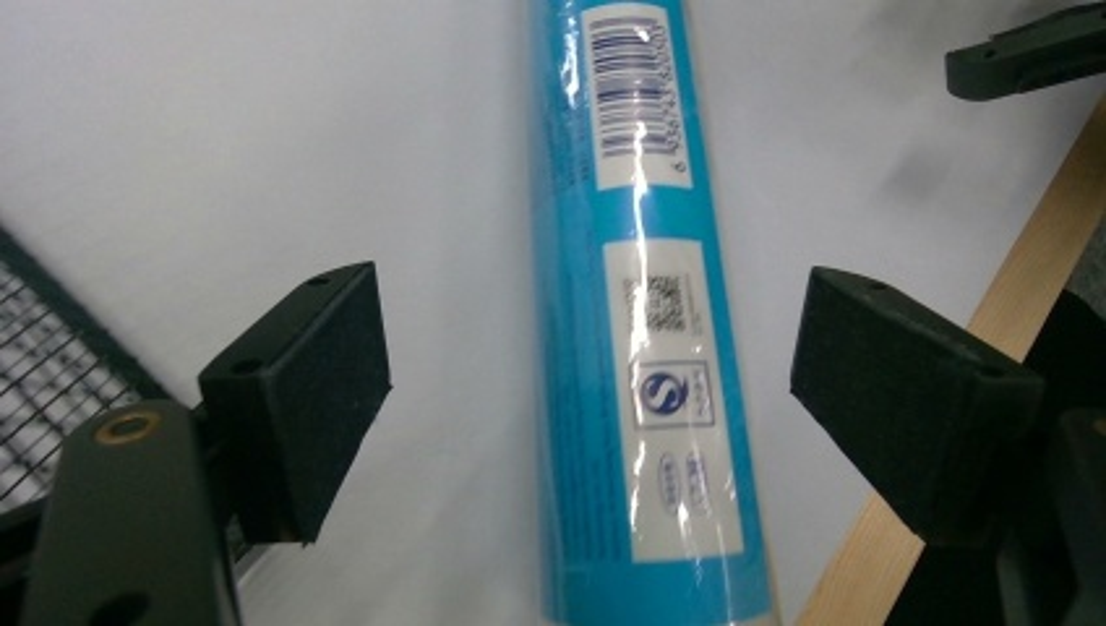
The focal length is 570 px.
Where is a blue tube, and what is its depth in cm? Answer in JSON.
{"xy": [650, 517], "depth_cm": 12.4}
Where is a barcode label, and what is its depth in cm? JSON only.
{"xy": [640, 136], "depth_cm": 15.2}
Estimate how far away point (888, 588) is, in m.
0.178
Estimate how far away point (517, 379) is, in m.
0.192
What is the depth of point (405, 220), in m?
0.208
